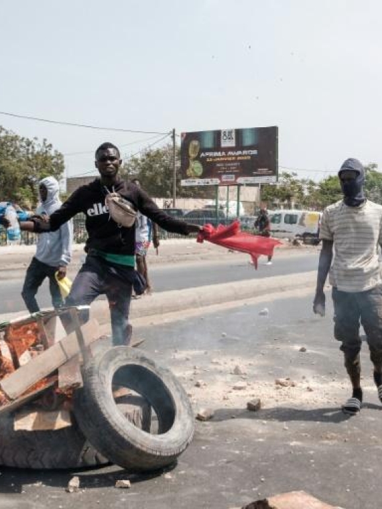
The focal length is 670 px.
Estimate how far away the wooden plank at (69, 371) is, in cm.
360.7
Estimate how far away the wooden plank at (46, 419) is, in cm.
355.5
